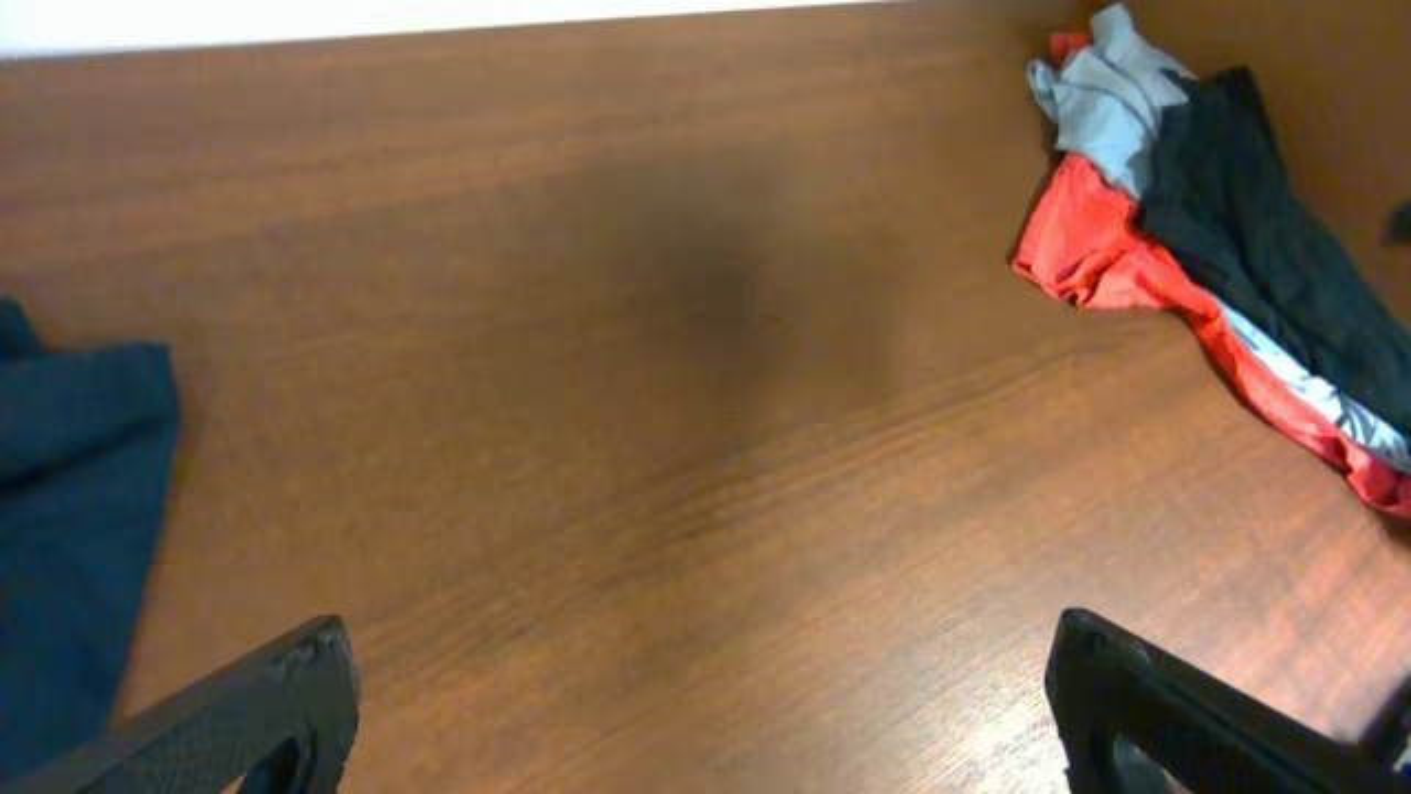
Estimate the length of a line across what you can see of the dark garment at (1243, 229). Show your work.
Physical size ≈ 31.7 cm
Edge pixels: (1170, 108), (1344, 394)
Apparent size = √((1344 − 1170)² + (394 − 108)²) = 335 px
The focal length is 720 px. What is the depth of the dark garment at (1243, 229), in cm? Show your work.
Depth = focal length × physical size / apparent size = 720 × 31.7 / 335 = 68.1 cm
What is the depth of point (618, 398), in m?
0.431
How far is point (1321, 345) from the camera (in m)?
0.654
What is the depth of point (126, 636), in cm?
29.8
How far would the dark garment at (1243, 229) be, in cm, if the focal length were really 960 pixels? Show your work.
Depth = focal length × physical size / apparent size = 960 × 31.7 / 335 = 90.8 cm
